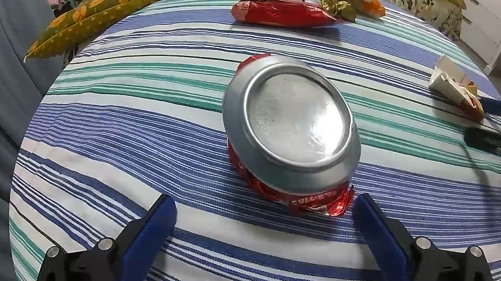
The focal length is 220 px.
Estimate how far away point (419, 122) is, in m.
0.15
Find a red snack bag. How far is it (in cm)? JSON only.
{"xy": [284, 13], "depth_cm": 21.2}
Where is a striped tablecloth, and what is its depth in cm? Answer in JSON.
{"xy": [122, 121], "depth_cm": 15.0}
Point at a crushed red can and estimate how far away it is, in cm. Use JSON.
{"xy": [291, 135], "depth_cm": 8.4}
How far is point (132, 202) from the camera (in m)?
0.11
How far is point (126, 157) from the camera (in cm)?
12.8
